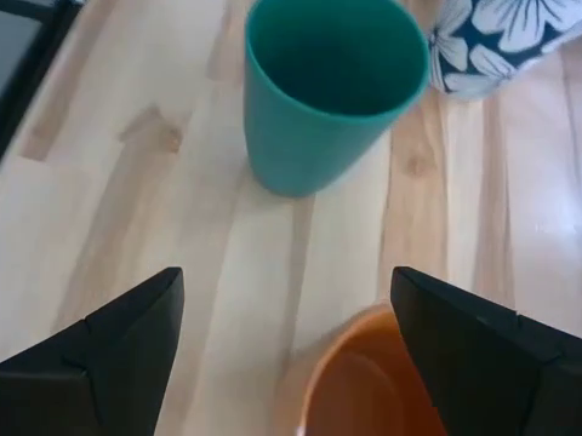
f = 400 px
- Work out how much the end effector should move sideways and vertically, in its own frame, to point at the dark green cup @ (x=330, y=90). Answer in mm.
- Right 27 mm and up 44 mm.
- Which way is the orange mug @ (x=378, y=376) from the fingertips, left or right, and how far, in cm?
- Right 5.2 cm.
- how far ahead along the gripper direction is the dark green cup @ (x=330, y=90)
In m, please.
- Around 0.130 m.
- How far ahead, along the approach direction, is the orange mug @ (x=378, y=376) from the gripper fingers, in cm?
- Around 7.0 cm.
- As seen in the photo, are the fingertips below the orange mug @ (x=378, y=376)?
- No.
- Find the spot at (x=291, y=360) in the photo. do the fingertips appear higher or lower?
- Higher.
